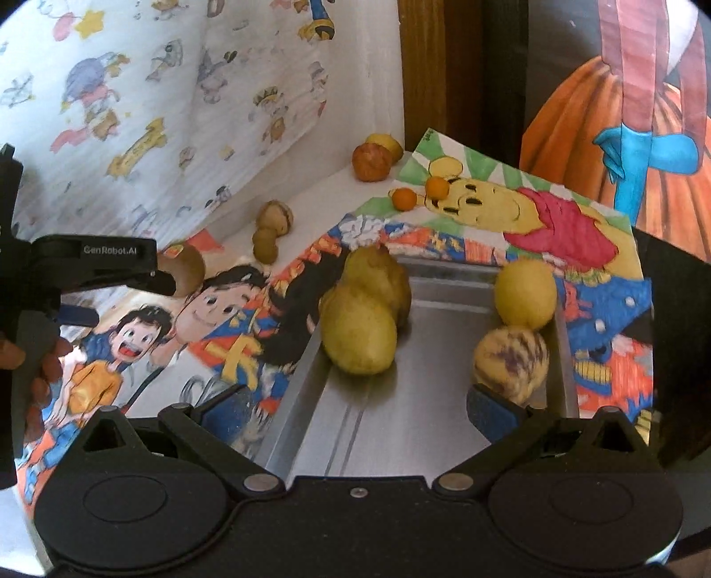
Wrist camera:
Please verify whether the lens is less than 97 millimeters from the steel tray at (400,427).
No
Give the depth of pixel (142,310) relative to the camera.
314 millimeters
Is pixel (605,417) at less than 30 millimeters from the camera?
No
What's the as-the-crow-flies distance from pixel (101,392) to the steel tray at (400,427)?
272 millimeters
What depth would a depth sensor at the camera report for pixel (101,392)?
236 millimeters
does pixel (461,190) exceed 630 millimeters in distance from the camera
No
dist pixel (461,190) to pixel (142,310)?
451 millimeters
